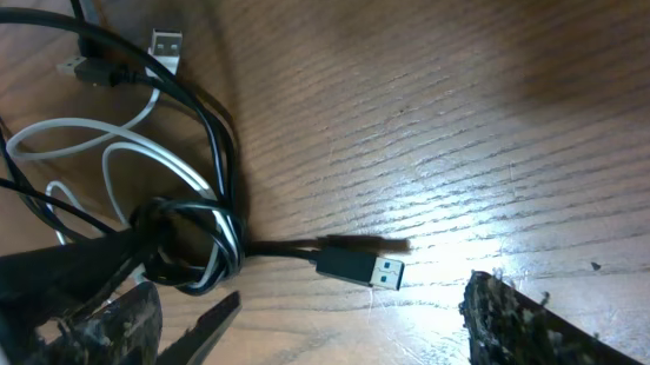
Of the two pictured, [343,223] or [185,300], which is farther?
[185,300]

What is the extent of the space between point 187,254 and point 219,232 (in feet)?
0.15

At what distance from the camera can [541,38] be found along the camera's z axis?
125 mm

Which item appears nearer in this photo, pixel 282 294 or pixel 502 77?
pixel 502 77

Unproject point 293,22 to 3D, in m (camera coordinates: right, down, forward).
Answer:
(-0.013, -0.065, 0.154)

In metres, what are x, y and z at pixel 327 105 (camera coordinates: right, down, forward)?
(0.001, -0.032, 0.161)

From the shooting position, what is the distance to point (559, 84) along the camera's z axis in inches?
5.02

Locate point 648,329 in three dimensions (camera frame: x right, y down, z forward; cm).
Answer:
(11.7, 5.3, 14.5)

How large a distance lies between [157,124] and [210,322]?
10.7 cm

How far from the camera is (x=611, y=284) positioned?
14.4 cm

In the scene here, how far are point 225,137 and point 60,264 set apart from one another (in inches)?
3.71

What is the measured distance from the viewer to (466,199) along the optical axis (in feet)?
0.50

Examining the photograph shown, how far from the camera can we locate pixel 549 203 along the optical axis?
0.465 feet

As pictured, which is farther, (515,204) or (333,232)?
(333,232)

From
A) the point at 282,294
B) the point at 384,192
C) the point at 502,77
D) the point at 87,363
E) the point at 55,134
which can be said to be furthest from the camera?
the point at 55,134

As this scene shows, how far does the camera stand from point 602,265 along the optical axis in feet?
0.47

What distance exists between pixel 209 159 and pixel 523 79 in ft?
0.47

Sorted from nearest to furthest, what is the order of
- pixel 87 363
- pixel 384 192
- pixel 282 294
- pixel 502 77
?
1. pixel 87 363
2. pixel 502 77
3. pixel 384 192
4. pixel 282 294

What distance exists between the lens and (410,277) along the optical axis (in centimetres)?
17.5

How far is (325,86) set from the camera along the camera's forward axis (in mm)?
158

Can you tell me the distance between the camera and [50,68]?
8.65 inches

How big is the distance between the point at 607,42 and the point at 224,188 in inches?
6.25

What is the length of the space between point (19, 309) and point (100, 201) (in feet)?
0.34
